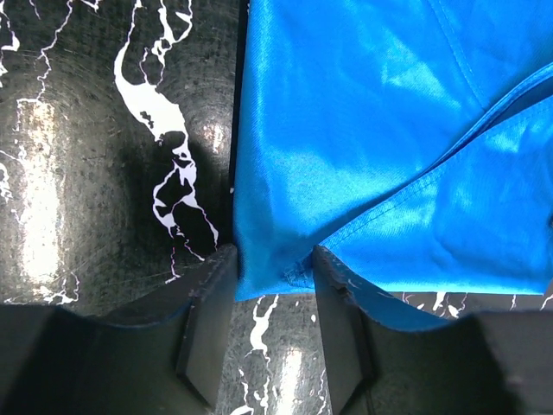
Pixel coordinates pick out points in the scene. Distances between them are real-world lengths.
<question>Point (x=266, y=66) to point (x=365, y=171), how far?</question>
<answer>~2.6 inches</answer>
<question>Point (x=130, y=27) to point (x=335, y=101), how far?</question>
<answer>~3.3 inches</answer>
<question>Point (x=526, y=130) to point (x=31, y=270), how far?</question>
<answer>~9.9 inches</answer>
<question>For this image, determine the depth of point (x=526, y=130).</question>
<answer>~7.5 inches</answer>
<question>What's the range from the camera to point (x=192, y=171)?</question>
<answer>~5.4 inches</answer>
<question>Quick one: depth of point (x=266, y=66)?</question>
<answer>~5.2 inches</answer>
